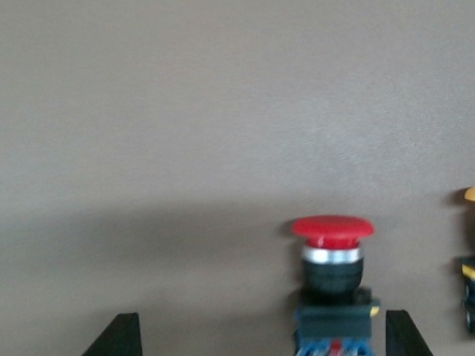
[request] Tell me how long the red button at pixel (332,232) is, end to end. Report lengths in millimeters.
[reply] My estimate is 35 millimeters.
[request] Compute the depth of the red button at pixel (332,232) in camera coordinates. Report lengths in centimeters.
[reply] The camera is 18.2 centimeters from the red button at pixel (332,232).
